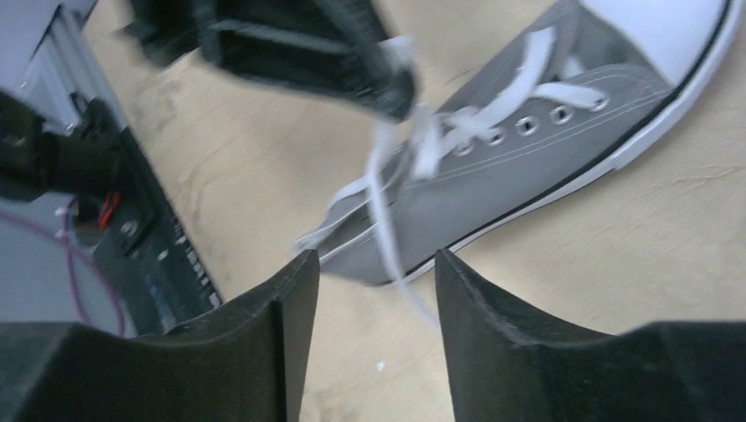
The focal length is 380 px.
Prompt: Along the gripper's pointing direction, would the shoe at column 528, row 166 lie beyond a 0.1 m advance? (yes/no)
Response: No.

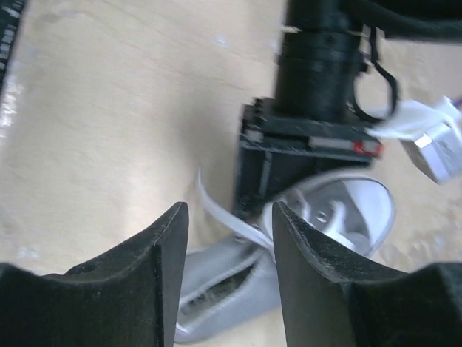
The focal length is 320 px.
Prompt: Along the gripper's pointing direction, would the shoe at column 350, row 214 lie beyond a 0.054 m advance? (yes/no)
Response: Yes.

